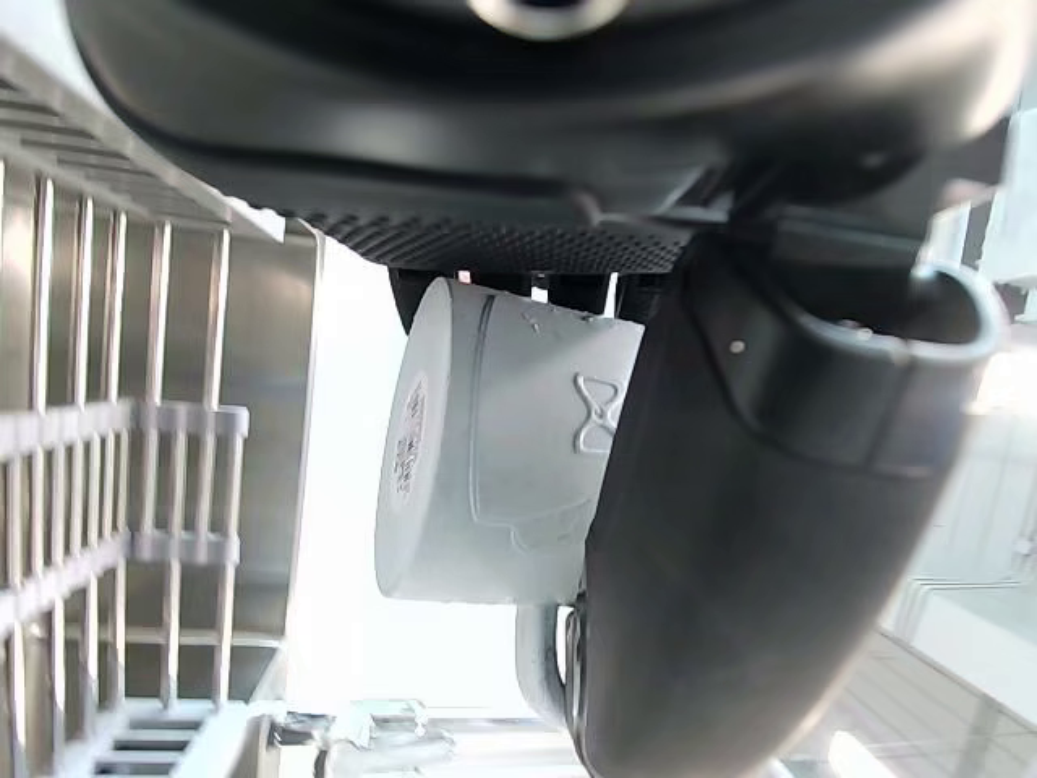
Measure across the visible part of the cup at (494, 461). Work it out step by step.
True span ≈ 5.8 cm
Edge pixels: (461, 601), (533, 300)
Apparent span = √((533 − 461)² + (601 − 300)²) = 309 px
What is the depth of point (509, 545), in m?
0.084
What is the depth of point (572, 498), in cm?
8.5
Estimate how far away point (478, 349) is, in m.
0.085
